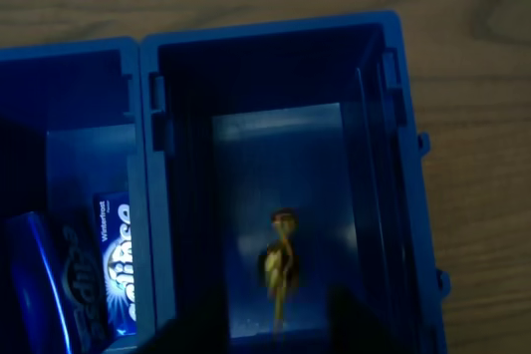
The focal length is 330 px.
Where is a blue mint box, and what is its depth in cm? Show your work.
Pixel: (111, 202)
Edges: (111, 194), (120, 335)
Size in pixels = sqrt((120 - 111)^2 + (335 - 194)^2) = 141 px
Real size ≈ 7.7 cm
Distance from the camera = focal length * real size / size in pixels = 330 * 7.7 / 141 = 18.0 cm
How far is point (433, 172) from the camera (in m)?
0.20
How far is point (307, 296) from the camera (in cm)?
19.1
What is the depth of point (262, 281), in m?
0.19
